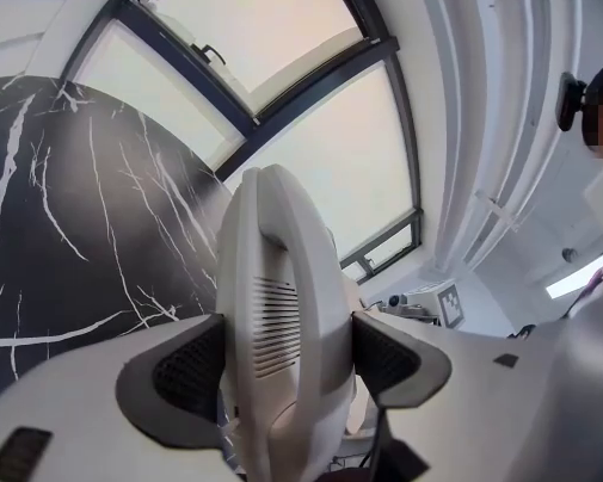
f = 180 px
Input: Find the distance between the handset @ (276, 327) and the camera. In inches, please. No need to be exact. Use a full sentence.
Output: The distance from the camera to the handset @ (276, 327) is 4 in.
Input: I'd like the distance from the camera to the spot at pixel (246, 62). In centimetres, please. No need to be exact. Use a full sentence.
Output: The depth of the spot at pixel (246, 62) is 56 cm.
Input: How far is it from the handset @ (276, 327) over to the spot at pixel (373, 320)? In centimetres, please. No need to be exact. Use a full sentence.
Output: The segment joining the handset @ (276, 327) and the spot at pixel (373, 320) has a length of 6 cm.
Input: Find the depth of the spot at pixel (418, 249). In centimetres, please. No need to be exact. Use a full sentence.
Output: The distance between the lens and the spot at pixel (418, 249) is 242 cm.
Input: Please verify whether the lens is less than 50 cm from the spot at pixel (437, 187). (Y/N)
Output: N
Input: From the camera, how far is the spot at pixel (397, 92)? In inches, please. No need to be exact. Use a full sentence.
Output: In this image, the depth of the spot at pixel (397, 92) is roughly 33 in.
